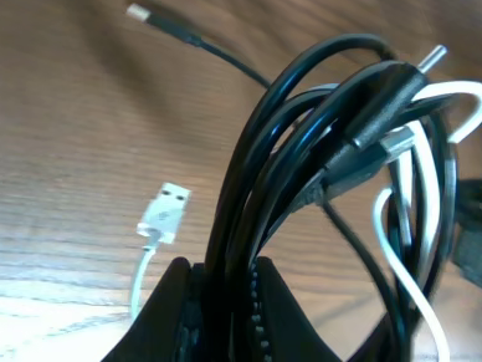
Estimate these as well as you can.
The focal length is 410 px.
the white plug @ (162, 218) width, estimated: 23 millimetres
the white plug @ (162, 218) depth value: 255 millimetres
